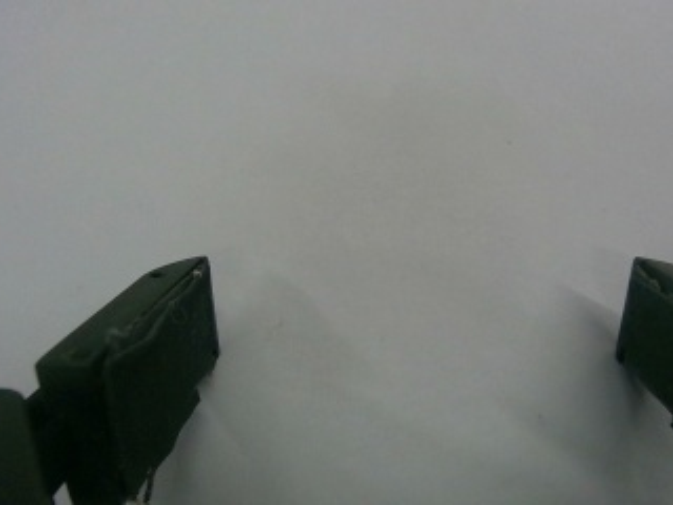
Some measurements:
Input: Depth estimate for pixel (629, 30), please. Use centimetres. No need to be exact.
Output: 14 cm
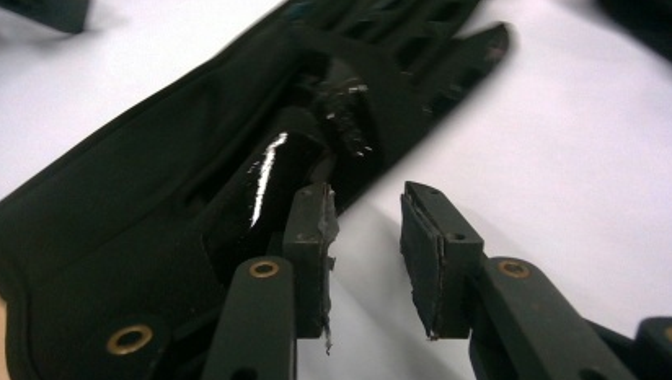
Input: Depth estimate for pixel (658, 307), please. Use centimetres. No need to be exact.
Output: 10 cm
